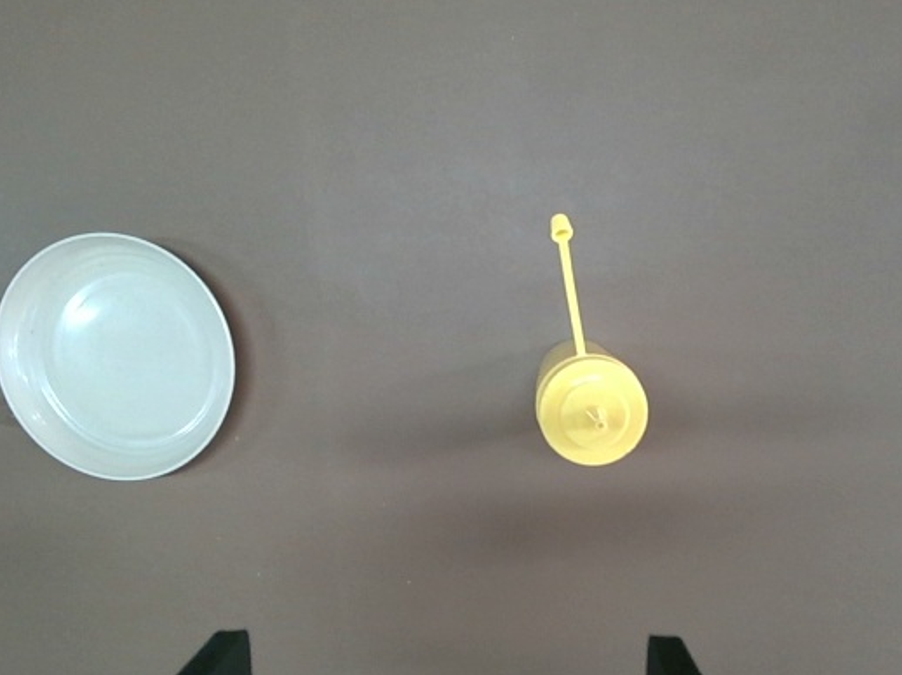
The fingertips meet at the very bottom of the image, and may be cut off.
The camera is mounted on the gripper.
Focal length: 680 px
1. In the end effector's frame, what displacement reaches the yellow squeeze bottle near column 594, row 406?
Right 6.6cm / up 3.5cm / forward 21.5cm
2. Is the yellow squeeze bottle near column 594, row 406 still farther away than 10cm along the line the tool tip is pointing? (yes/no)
Yes
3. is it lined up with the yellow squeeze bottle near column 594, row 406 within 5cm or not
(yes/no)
No
